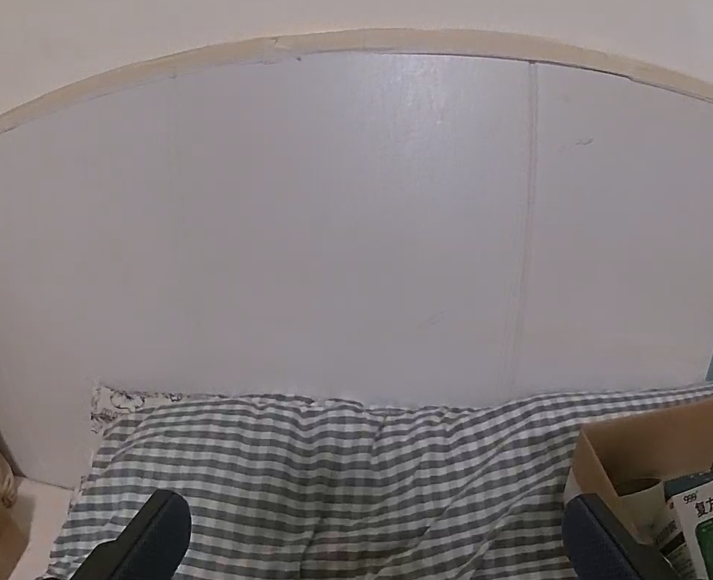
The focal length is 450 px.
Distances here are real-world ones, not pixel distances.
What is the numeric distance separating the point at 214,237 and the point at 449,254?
25.9 centimetres

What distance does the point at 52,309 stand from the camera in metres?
0.526

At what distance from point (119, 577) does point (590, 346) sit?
0.563m

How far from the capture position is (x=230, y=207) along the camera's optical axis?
484 mm

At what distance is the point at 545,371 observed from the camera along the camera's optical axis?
52.8 centimetres

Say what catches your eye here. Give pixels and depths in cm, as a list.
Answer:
- bare checked bedcover [318,488]: 42.6 cm
- white wall panel [318,229]: 48.9 cm

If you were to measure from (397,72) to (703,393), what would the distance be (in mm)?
555

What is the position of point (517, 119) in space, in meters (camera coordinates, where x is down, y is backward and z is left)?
(-0.188, -0.442, -0.167)

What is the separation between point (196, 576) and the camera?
333 mm

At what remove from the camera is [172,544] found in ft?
0.299

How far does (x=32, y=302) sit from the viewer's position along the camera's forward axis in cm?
52.2

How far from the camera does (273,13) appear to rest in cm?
41.8

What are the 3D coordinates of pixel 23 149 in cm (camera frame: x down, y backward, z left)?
(-20.4, -45.7, 43.0)

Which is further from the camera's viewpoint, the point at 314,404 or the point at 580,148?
the point at 314,404

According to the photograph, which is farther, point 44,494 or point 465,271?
point 44,494

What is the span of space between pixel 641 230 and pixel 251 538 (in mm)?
547

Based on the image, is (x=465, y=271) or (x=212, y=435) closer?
(x=212, y=435)

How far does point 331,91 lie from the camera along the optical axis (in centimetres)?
44.4
